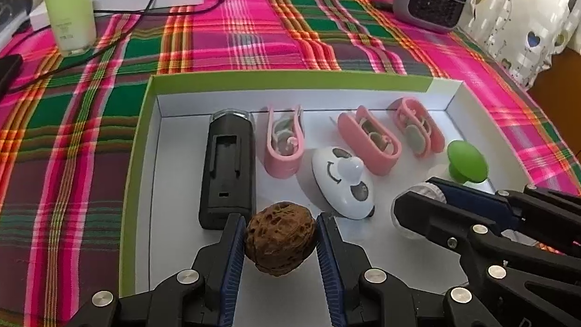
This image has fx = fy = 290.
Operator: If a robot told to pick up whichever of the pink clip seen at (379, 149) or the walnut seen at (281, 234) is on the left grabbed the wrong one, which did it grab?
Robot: the pink clip
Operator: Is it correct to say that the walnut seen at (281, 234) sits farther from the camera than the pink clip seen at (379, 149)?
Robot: no
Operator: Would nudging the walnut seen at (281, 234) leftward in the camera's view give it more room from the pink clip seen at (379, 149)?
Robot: yes
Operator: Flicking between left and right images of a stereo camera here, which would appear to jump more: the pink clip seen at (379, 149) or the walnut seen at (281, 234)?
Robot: the walnut
